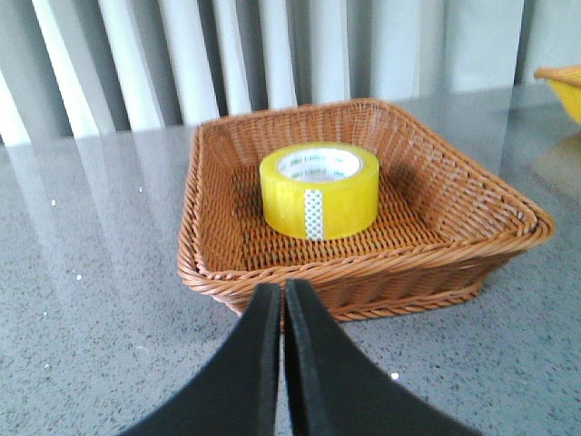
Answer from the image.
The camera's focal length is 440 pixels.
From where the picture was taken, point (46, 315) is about 34.3 cm away.
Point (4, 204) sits 53.0 cm from the camera.
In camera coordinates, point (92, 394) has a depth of 27.3 cm.
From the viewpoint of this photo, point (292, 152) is 44.1 cm away.
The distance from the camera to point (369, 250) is 36.9 cm.
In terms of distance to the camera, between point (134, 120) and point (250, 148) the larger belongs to point (134, 120).
